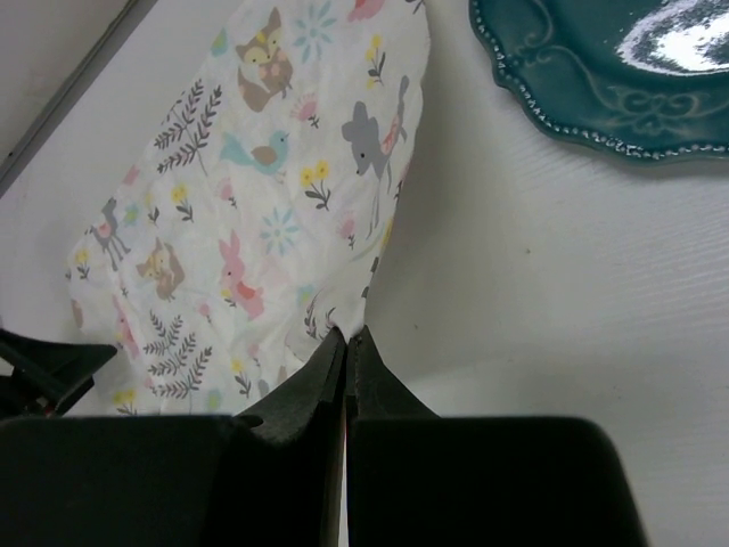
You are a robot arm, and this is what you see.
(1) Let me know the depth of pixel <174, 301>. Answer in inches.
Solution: Around 17.2 inches
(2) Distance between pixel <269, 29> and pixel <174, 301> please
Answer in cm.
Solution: Around 25.9 centimetres
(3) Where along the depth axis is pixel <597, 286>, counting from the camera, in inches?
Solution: Around 9.2 inches
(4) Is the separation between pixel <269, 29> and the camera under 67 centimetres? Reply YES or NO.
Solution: YES
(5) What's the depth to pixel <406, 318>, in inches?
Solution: Around 11.8 inches
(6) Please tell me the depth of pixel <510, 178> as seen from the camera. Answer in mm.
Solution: Around 251 millimetres
